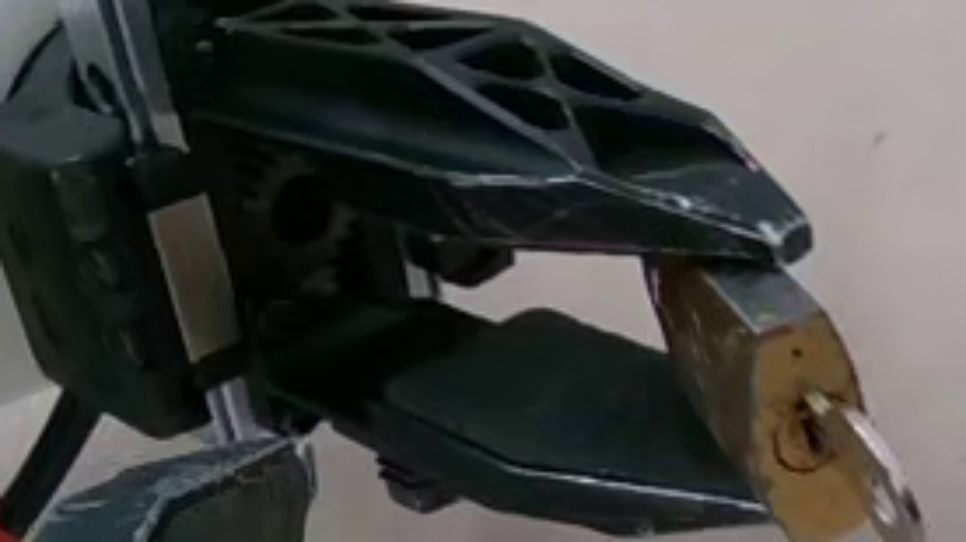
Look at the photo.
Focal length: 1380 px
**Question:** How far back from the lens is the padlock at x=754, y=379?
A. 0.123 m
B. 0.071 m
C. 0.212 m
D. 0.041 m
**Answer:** A

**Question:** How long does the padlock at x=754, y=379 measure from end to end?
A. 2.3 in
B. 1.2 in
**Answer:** B

